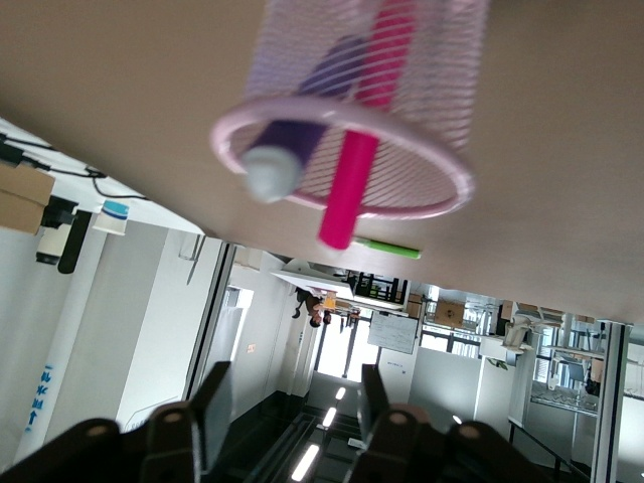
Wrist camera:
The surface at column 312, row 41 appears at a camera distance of 12.1 cm.
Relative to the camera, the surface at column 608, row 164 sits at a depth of 27.3 cm.
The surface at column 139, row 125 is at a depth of 40.1 cm.
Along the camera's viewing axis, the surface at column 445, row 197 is 15.5 cm out.
